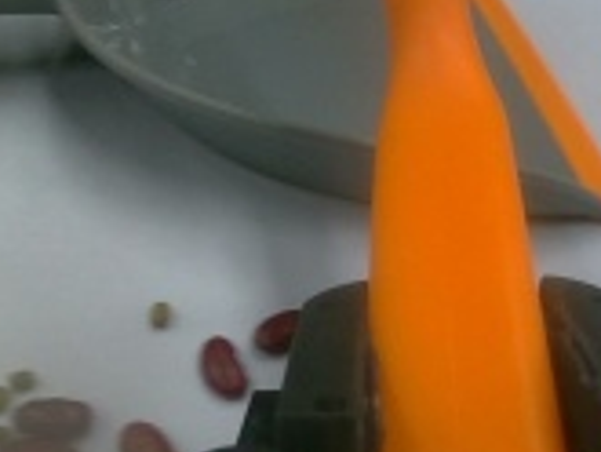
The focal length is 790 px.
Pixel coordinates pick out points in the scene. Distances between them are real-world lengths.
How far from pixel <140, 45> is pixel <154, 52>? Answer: 6 mm
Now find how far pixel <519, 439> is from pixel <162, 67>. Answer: 201 mm
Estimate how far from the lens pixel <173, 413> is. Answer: 161 mm
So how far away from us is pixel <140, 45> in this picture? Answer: 251 mm
